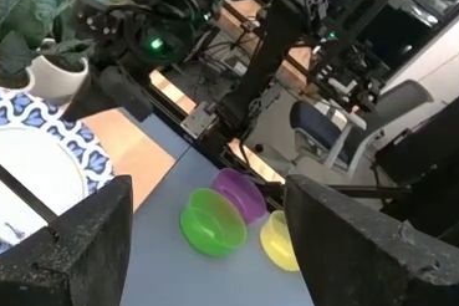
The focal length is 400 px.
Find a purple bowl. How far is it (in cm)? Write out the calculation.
Location: (231, 185)
Opposite edges: (219, 172), (262, 215)
Size in pixels = sqrt((262 - 219)^2 + (215 - 172)^2) = 61 px
True size: about 12.0 cm
Depth = focal length * true size / size in pixels = 400 * 12.0 / 61 = 78.7 cm
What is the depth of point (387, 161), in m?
4.645
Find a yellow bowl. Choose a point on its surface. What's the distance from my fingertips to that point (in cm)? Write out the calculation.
Where the fingertips would meet: at (210, 194), depth: about 11.0 cm
Yellow bowl: at (275, 238), depth: about 76.9 cm
Ahead = object depth - fingertip depth = 76.9 - 11.0 = 65.9 cm
Right of the fingertips: about 18.6 cm
Down from the fingertips: about 20.0 cm
Total distance = sqrt(ahead^2 + right^2 + down^2) = sqrt(65.9^2 + 18.6^2 + 20.0^2) = 71.3 cm
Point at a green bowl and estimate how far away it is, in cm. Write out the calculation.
Location: (212, 220)
Opposite edges: (189, 202), (235, 248)
Size in pixels = sqrt((235 - 189)^2 + (248 - 202)^2) = 65 px
True size: about 10.7 cm
Depth = focal length * true size / size in pixels = 400 * 10.7 / 65 = 65.8 cm
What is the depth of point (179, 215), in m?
0.700
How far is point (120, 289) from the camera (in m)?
0.093
